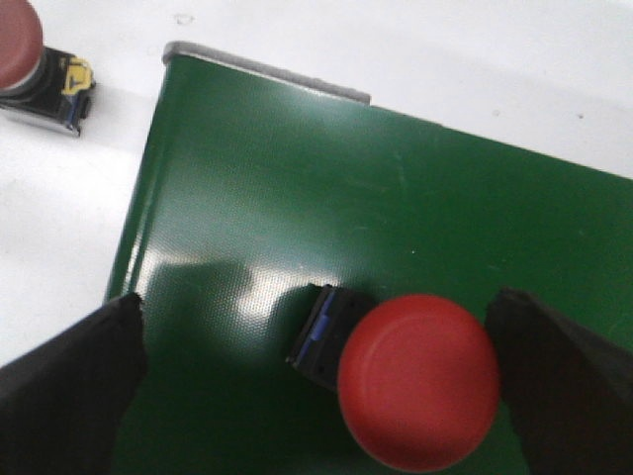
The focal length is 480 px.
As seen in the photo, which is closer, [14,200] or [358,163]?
[358,163]

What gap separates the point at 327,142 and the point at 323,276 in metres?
0.05

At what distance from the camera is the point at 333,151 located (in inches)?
7.36

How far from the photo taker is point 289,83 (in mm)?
186

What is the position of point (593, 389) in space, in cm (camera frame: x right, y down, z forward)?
(4.1, 2.6, 7.2)

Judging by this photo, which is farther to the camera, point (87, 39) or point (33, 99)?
point (87, 39)

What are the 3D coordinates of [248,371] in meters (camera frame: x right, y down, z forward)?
(-0.024, 0.055, 0.171)

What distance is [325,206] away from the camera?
184 mm

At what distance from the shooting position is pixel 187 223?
173 mm

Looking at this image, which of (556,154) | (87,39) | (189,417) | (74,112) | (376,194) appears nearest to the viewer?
(189,417)

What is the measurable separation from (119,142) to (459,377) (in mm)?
198

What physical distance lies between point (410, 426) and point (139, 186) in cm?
12.4

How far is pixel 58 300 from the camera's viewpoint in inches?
8.87

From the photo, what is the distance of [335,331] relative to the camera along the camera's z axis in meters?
0.16

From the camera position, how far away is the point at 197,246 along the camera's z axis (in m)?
0.17

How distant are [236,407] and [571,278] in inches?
5.57

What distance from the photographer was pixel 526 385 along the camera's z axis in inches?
3.59

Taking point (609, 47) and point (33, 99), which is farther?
point (609, 47)

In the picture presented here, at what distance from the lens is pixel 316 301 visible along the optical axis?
0.581 feet

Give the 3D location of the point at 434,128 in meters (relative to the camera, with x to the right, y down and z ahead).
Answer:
(0.047, -0.035, 0.196)

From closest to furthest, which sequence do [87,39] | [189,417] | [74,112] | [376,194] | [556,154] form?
1. [189,417]
2. [376,194]
3. [74,112]
4. [87,39]
5. [556,154]

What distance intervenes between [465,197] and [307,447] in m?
0.11

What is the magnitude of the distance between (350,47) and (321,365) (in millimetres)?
182
